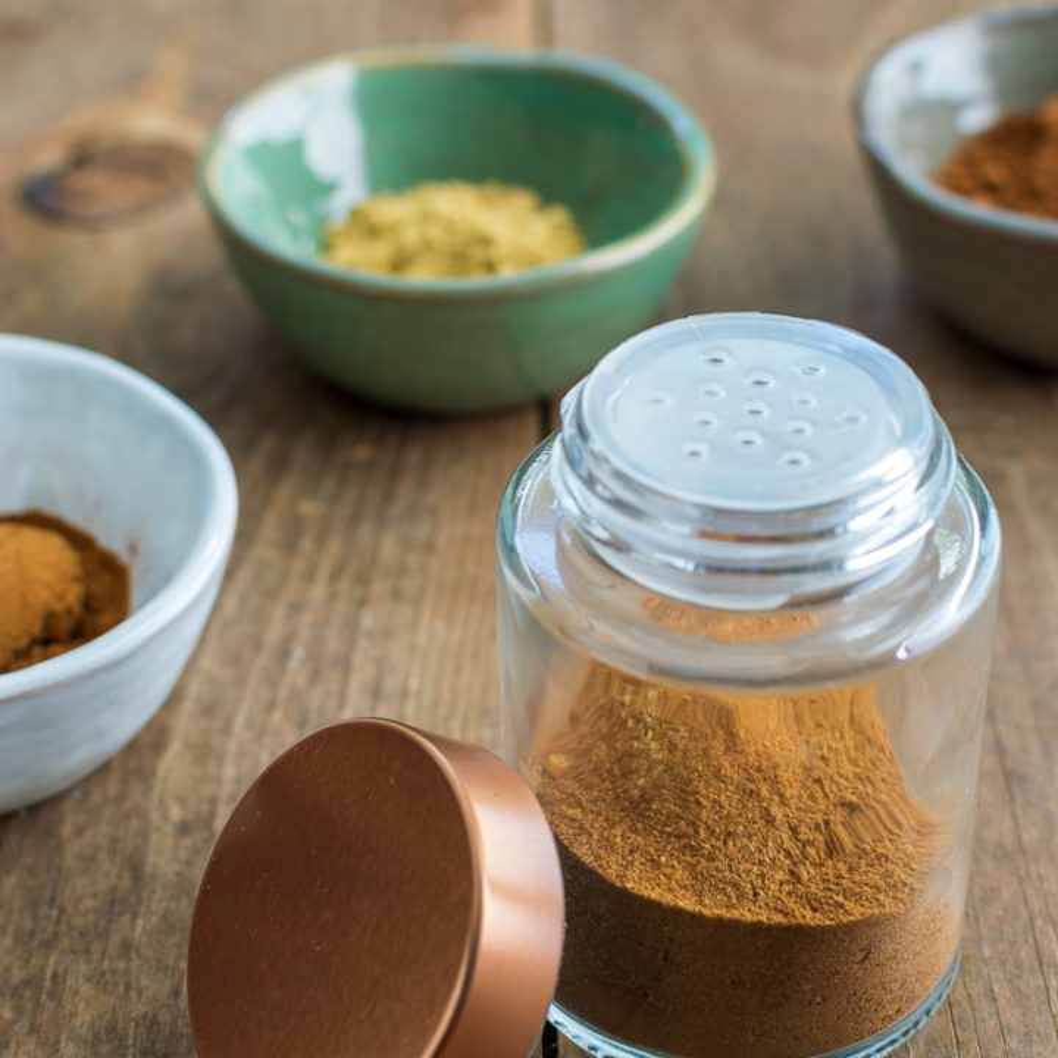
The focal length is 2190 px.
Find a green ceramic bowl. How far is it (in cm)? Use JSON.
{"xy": [469, 140], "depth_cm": 40.2}
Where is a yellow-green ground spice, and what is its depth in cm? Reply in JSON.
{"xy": [454, 231], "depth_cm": 36.0}
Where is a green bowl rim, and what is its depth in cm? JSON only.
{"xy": [510, 282], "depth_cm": 33.4}
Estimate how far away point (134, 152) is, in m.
0.430
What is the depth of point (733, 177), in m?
0.417
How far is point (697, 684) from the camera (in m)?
0.241
